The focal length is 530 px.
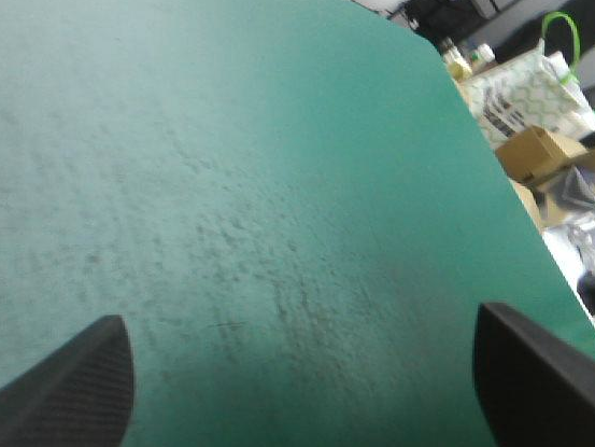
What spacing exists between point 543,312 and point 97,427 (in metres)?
0.65

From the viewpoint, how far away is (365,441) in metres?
0.33

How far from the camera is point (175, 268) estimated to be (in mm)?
291

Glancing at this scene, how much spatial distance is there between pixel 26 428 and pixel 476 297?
0.51 metres

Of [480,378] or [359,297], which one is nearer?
[480,378]

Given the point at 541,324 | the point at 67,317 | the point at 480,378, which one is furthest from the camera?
the point at 541,324

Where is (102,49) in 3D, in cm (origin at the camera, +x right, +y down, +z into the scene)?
(-12.2, -10.9, 33.2)

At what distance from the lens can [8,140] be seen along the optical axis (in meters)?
0.26

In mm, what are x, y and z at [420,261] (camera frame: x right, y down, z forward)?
(113, 35, 493)

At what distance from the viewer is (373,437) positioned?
1.107 ft

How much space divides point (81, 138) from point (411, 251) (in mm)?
311

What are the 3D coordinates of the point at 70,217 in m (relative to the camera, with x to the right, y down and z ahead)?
(-0.110, -0.003, 0.260)

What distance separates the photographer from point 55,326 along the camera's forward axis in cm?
23.1

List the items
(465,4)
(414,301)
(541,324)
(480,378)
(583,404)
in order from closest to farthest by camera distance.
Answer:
(583,404), (480,378), (414,301), (541,324), (465,4)

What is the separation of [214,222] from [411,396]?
0.625 feet

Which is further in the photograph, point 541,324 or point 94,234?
point 541,324

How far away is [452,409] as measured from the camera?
1.360 ft

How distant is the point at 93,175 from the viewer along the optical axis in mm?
281

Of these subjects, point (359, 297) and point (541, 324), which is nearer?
point (359, 297)

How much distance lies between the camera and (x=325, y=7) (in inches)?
25.12

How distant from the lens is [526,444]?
9.9 centimetres

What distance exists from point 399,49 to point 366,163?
1.087ft

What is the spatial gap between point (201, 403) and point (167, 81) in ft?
0.70
